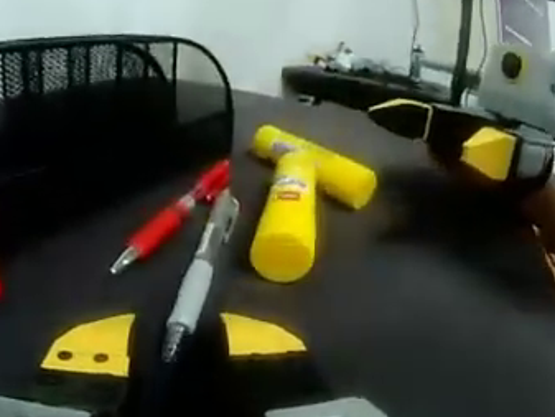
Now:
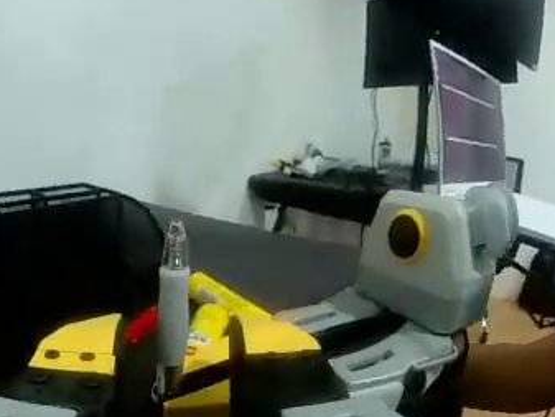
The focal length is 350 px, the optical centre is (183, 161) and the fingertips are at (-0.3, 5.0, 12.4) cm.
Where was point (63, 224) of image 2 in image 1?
[105, 73]
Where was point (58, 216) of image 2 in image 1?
[99, 63]
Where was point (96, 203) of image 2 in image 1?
[144, 52]
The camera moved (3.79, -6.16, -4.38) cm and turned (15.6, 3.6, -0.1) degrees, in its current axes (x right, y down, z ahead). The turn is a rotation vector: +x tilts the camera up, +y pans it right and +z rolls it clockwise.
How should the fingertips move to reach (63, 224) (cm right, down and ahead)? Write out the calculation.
In image 1: (105, 73)
Lens distortion: too large to triangulate
Depth by eye: about 31.1 cm
Right of the camera: about -11.3 cm
Down from the camera: about 5.9 cm
Offset = (right, down, depth) - fingertips = (-11.3, 5.9, 31.1) - (-0.3, 5.0, 12.4) = (-11.0, 0.9, 18.7) cm
Would the fingertips close on that exact spot? no
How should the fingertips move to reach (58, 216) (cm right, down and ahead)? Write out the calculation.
In image 1: (99, 63)
Lens distortion: too large to triangulate
Depth by eye: about 30.6 cm
Right of the camera: about -11.6 cm
Down from the camera: about 5.1 cm
Offset = (right, down, depth) - fingertips = (-11.6, 5.1, 30.6) - (-0.3, 5.0, 12.4) = (-11.3, 0.1, 18.2) cm
Would the fingertips close on that exact spot? no
